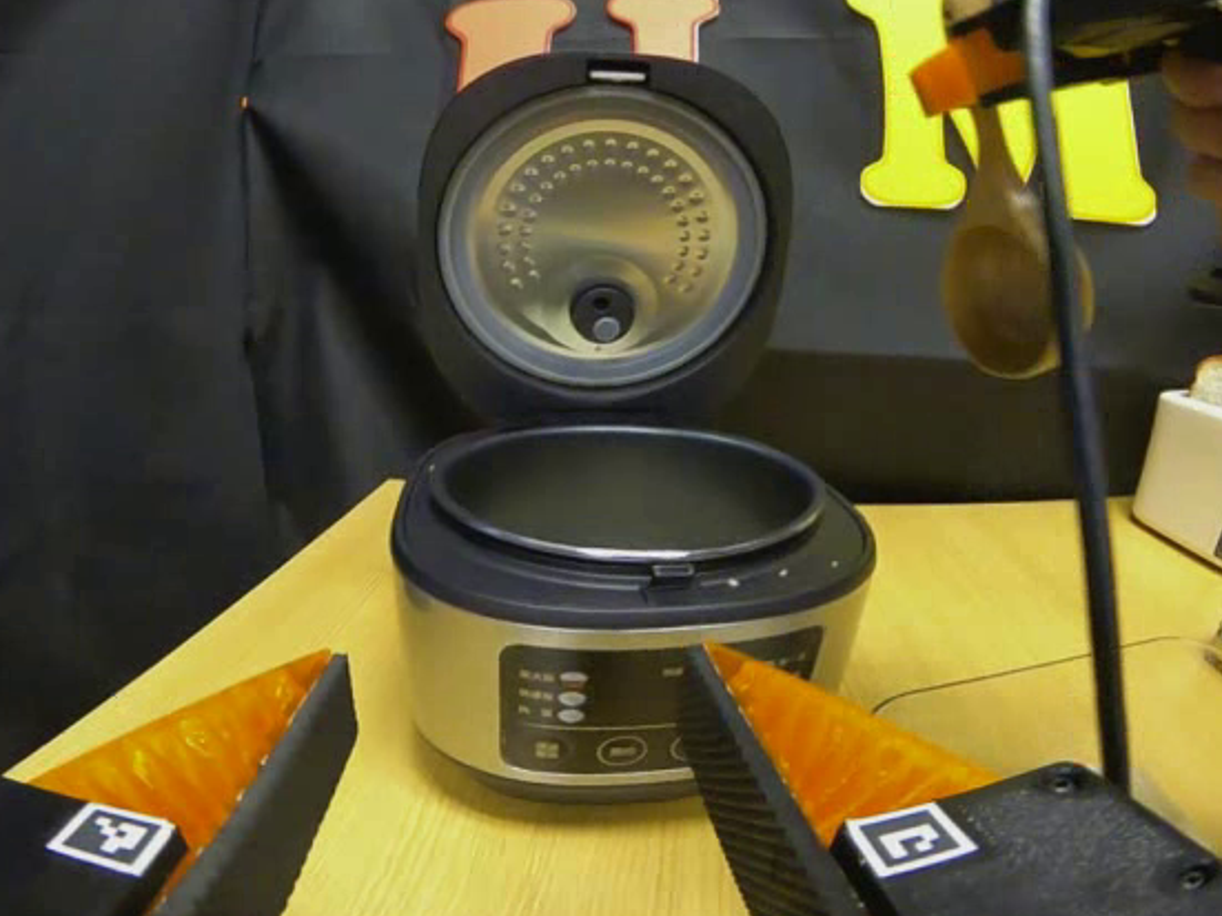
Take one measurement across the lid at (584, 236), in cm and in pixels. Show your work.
Physical size ≈ 20.2 cm
Endpoints: (419, 232), (782, 242)
Size in pixels = sqrt((782 - 419)^2 + (242 - 232)^2) = 363 px
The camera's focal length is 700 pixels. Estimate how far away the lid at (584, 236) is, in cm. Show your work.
Distance = focal length * physical size / size in pixels = 700 * 20.2 / 363 = 39.0 cm
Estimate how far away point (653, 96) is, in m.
0.34
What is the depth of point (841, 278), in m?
0.62
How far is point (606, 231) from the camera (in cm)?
38.4
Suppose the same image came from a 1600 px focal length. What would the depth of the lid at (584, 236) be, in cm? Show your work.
Distance = focal length * physical size / size in pixels = 1600 * 20.2 / 363 = 89.0 cm
